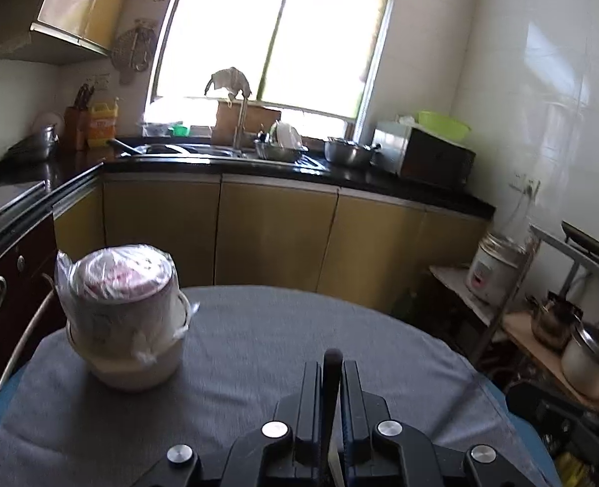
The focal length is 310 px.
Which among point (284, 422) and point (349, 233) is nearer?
point (284, 422)

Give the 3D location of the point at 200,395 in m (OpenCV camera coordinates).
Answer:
(-0.137, 0.195, 0.354)

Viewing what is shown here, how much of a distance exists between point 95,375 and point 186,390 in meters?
0.13

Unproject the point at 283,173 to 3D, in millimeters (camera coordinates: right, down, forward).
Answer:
(-57, -240, 1030)

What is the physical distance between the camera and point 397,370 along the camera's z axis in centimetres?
46.0

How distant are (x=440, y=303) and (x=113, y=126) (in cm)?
185.2

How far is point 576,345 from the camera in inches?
19.09

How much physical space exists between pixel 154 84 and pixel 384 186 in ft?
4.06

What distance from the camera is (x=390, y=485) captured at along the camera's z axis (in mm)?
56

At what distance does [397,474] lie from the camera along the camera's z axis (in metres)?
0.06

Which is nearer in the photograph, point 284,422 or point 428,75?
point 284,422

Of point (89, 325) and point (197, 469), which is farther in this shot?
point (89, 325)

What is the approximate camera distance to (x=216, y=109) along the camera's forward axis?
1355mm

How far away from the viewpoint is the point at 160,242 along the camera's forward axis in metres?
1.00

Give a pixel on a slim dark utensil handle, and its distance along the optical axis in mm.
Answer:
(332, 364), 107 mm

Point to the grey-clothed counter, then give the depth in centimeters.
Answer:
[253,349], 45.5 centimeters

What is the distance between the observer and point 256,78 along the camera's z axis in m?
1.42

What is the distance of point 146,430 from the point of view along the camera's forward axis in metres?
0.28

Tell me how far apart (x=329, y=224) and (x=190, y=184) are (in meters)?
0.53
